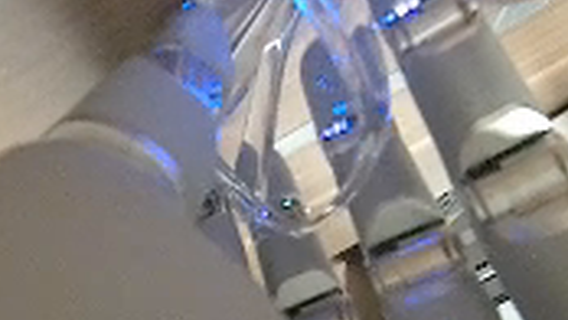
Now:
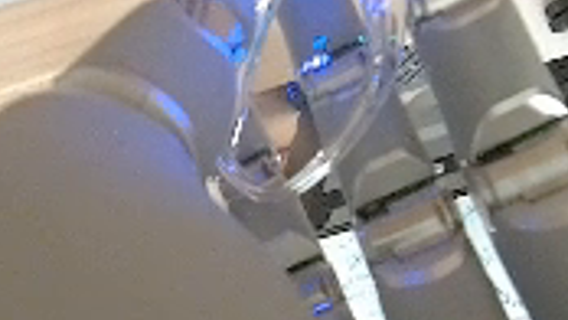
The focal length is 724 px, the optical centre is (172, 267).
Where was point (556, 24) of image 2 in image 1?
out of view
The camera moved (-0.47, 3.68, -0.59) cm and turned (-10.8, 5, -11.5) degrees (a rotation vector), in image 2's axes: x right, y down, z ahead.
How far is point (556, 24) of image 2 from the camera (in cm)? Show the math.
Same point in image 1: out of view, so can't triangulate
Depth ≈ 43.1 cm
